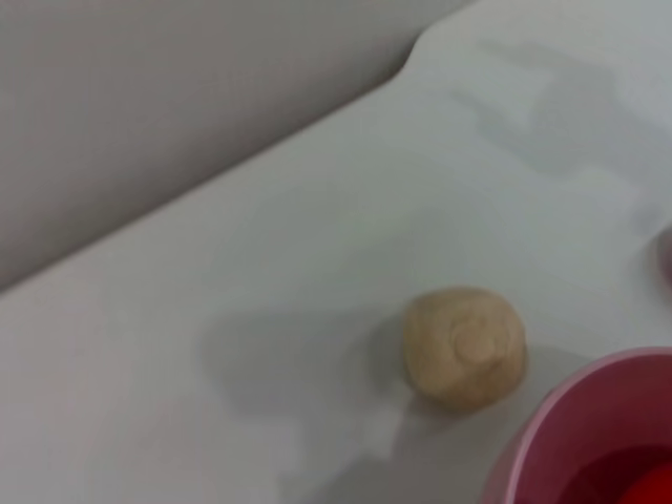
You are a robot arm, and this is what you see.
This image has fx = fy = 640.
If you stretched a string from the spot at pixel (365,19) straight to the spot at pixel (279,443), how long would it be?
Options: 18.1 cm | 52.9 cm | 37.0 cm | 25.9 cm
25.9 cm
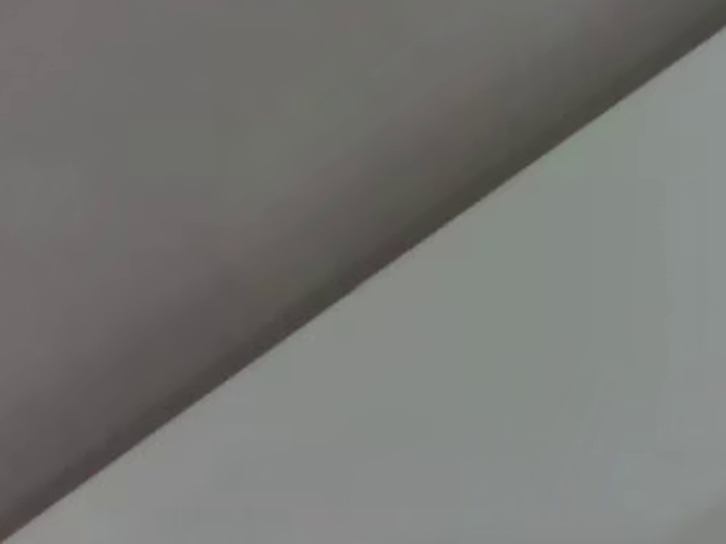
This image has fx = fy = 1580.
If you stretched a string from the spot at pixel (112,89) straight to the spot at pixel (219,265), how long would it be?
Options: 10.7 cm | 7.5 cm | 3.6 cm | 5.2 cm
7.5 cm
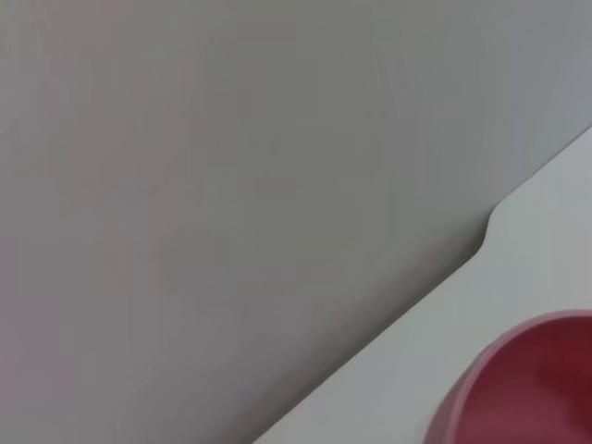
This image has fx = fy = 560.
If you stretched a string from the spot at pixel (39,236) straight to the spot at pixel (147,148), how long would it be?
Options: 11.3 cm | 4.1 cm | 6.8 cm
6.8 cm
